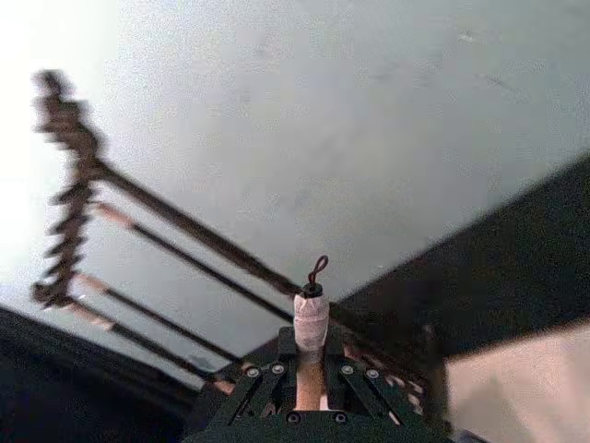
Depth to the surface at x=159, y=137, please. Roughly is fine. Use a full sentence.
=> The distance between the lens and the surface at x=159, y=137 is 43 cm.
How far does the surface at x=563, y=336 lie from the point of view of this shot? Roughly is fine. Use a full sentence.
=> From the lens, the surface at x=563, y=336 is about 25 cm away.
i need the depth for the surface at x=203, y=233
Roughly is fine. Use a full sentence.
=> The surface at x=203, y=233 sits 25 cm from the camera.
